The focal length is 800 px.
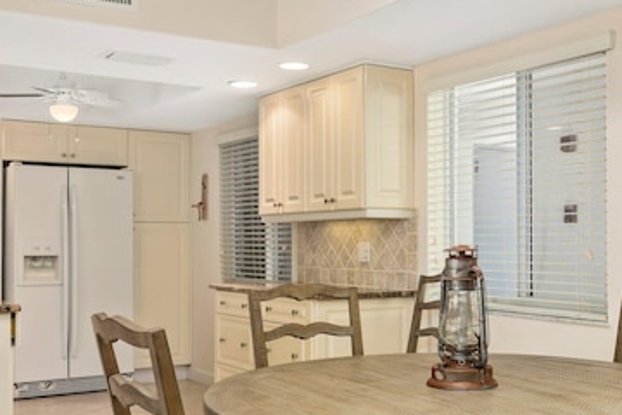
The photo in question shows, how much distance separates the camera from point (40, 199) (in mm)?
6399

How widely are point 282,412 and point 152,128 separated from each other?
5.51m

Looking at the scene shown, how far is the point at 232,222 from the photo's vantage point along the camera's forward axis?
6.74 m

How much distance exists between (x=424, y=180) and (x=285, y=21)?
1.16 meters

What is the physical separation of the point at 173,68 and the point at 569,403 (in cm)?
337

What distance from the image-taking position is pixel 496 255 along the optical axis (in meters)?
4.04

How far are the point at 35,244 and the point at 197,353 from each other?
1601 millimetres

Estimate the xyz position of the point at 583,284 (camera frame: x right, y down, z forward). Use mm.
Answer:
(1229, 347, 3512)

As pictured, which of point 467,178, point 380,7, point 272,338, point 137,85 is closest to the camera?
point 272,338

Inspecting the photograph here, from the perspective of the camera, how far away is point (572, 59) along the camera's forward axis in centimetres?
355

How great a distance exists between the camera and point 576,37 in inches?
138

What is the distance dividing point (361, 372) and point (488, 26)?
1944 mm

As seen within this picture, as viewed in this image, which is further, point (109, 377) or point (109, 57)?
point (109, 57)

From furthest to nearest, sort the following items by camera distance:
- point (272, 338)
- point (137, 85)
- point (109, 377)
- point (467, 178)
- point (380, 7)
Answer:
point (137, 85), point (467, 178), point (380, 7), point (272, 338), point (109, 377)

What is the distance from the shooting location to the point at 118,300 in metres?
6.63

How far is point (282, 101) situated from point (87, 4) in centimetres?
175

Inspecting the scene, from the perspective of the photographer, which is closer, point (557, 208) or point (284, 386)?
point (284, 386)

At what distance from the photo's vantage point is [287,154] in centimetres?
520

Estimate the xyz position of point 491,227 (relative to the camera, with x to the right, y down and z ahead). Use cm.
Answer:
(94, 10, 409)

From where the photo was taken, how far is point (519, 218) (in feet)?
12.8

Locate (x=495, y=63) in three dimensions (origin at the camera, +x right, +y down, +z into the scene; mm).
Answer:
(924, -725, 3966)

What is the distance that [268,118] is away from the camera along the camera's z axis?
5430 mm
